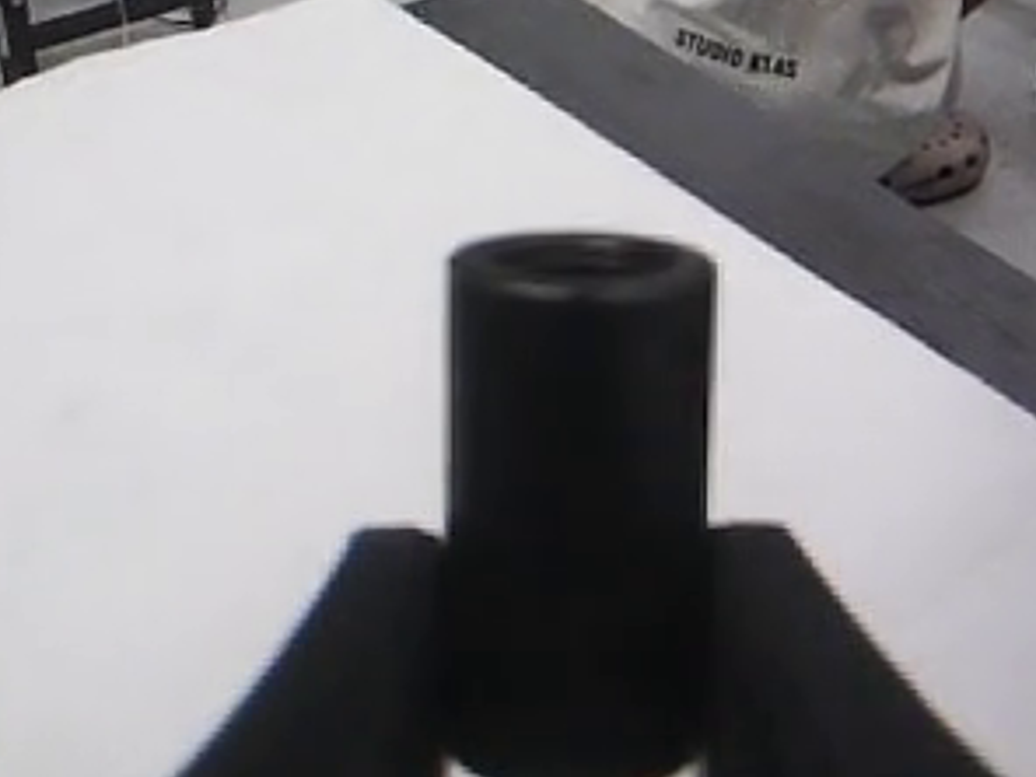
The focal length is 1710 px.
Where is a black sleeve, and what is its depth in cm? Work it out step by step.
Pixel: (579, 474)
Opposite edges: (451, 511), (706, 517)
Span in the image = √((706 - 451)² + (517 - 511)²) = 255 px
True span ≈ 1.7 cm
Distance = focal length × true span / span in the image = 1710 × 1.7 / 255 = 11.4 cm
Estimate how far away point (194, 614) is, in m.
0.465
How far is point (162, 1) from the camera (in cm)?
227.4
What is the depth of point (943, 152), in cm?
191.9
